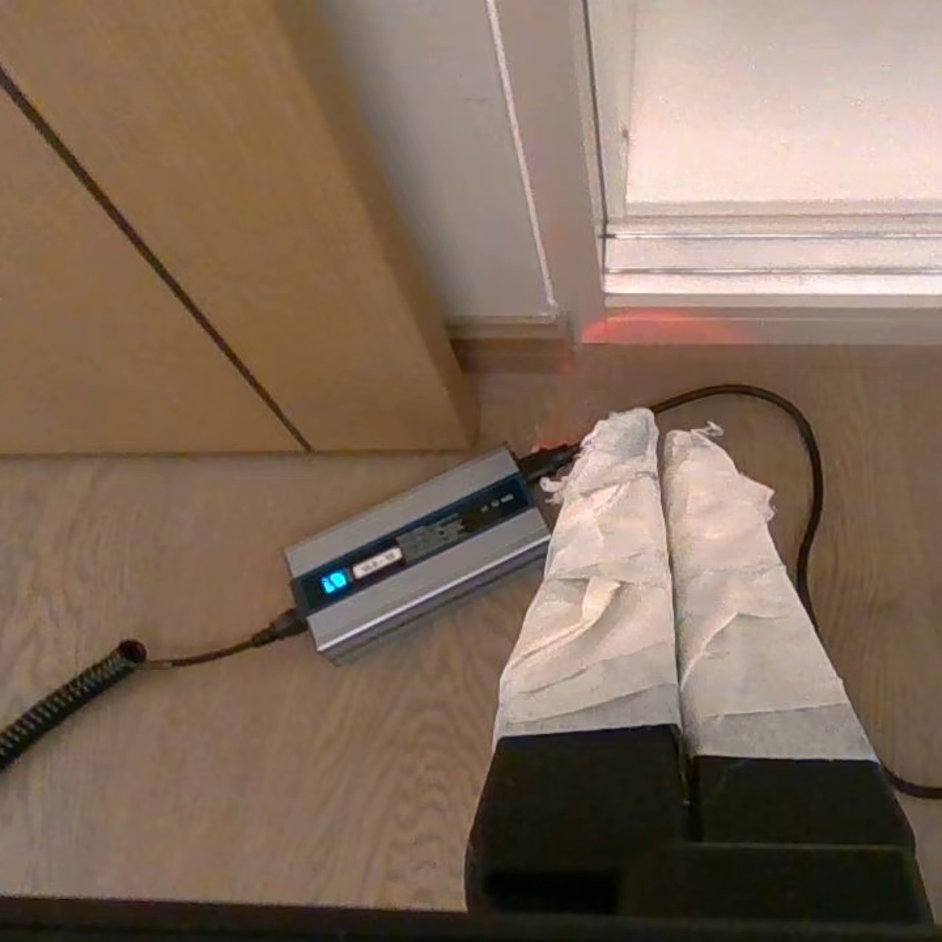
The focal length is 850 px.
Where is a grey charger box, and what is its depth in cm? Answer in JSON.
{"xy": [459, 531], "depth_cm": 75.6}
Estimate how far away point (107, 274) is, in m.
0.592
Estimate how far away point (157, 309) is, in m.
0.629
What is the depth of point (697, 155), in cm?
86.9
